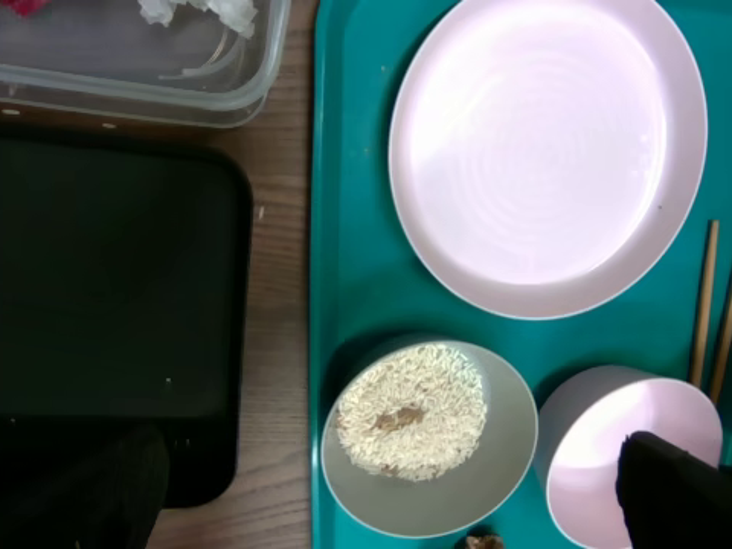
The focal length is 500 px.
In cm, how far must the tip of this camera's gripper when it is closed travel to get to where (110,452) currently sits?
4.8

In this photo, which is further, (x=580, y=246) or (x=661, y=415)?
(x=661, y=415)

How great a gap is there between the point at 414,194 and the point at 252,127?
9.1cm

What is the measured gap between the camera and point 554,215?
0.942 ft

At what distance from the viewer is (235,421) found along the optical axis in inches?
10.94

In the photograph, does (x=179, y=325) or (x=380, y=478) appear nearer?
(x=179, y=325)

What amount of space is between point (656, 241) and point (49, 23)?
33.8cm

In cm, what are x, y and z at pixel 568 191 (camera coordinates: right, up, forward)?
(11.9, 4.9, 28.4)

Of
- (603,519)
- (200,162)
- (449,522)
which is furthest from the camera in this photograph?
(603,519)

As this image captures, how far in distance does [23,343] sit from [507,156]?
27.8 centimetres

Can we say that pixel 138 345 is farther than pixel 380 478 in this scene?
No

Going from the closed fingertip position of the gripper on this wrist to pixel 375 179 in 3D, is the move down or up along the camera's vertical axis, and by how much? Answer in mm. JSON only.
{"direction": "up", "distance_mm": 86}

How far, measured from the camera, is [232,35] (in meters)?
0.24

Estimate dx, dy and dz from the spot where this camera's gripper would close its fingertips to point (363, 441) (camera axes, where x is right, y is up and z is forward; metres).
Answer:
(-0.006, -0.063, 0.194)

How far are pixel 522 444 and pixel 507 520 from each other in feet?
0.33

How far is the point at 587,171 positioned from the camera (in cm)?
28.3

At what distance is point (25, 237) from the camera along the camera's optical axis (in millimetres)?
256

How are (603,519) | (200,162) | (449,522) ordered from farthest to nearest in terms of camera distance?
(603,519) > (449,522) > (200,162)

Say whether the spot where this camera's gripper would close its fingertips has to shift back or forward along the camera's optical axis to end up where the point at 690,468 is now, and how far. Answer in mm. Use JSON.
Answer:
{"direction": "back", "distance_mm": 22}

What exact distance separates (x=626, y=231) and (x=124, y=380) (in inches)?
12.01

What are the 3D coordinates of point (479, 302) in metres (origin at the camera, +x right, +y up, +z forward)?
(0.064, -0.016, 0.277)

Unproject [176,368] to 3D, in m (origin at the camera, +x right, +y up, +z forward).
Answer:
(-0.106, -0.052, 0.283)

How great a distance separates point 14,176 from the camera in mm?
249

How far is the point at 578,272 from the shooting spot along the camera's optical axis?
29.6 cm

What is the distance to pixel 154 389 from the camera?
11.17 inches

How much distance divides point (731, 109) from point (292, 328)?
0.986ft

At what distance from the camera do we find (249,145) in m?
0.26
